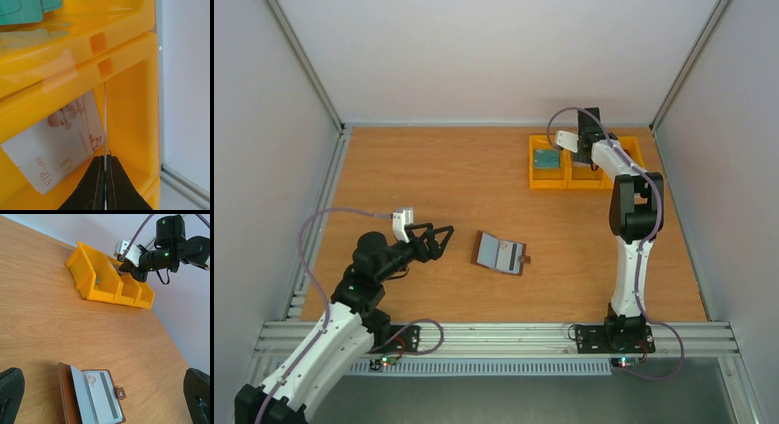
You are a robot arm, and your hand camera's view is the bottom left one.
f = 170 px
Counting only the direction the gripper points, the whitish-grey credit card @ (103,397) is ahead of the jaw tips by 146mm.
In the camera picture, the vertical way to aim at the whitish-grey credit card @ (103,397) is down.
